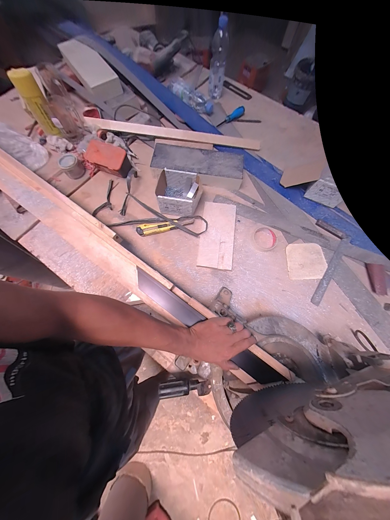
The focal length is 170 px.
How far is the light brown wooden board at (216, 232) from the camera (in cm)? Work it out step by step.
Edge pixels: (221, 203), (213, 269)
True span parallel to the image plane ≈ 23.3 cm
Apparent span = sqrt((221 - 213)^2 + (269 - 203)^2) = 66 px
Distance from the camera = focal length * true span / apparent span = 170 * 23.3 / 66 = 60.0 cm
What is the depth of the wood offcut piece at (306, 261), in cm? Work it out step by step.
Edge pixels: (287, 264), (327, 264)
True span parallel to the image plane ≈ 14.3 cm
Apparent span = 327 - 287 = 40 px
Distance from the camera = focal length * true span / apparent span = 170 * 14.3 / 40 = 60.8 cm
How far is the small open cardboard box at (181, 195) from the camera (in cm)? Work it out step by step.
Edge pixels: (178, 170), (178, 217)
True span parallel to the image plane ≈ 16.6 cm
Apparent span = 217 - 170 = 47 px
Distance from the camera = focal length * true span / apparent span = 170 * 16.6 / 47 = 60.0 cm
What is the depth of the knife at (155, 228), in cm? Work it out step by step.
Edge pixels: (136, 232), (172, 224)
True span parallel to the image plane ≈ 13.0 cm
Apparent span = sqrt((172 - 136)^2 + (232 - 224)^2) = 37 px
Distance from the camera = focal length * true span / apparent span = 170 * 13.0 / 37 = 59.7 cm
